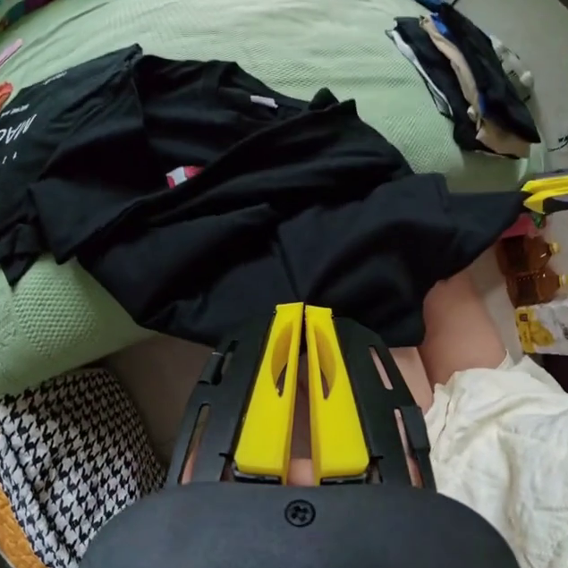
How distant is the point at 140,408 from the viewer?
2.069 feet

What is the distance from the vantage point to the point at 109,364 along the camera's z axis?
0.63m

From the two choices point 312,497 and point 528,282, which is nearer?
point 312,497

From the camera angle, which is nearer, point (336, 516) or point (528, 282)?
point (336, 516)

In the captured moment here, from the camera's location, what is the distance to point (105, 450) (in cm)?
36.4

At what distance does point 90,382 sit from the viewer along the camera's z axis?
1.502 feet

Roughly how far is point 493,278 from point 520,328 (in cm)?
38.1

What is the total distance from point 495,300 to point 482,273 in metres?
0.18

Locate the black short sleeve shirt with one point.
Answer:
(275, 192)

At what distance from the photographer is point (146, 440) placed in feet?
1.89

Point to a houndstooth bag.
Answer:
[50,442]

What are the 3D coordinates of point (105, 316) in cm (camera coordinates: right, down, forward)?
(-22.5, 3.2, 27.2)

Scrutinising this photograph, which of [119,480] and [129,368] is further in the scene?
[129,368]

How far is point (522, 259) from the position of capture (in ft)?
3.26

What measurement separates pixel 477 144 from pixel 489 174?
14.0 centimetres

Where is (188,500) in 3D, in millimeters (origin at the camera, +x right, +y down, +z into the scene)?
(-24, 49, 42)

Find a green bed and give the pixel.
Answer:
(275,21)

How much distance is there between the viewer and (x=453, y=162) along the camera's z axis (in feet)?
1.36

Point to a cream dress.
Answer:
(552,460)

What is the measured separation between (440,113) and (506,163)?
10.81 inches

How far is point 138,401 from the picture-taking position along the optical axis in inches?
24.90
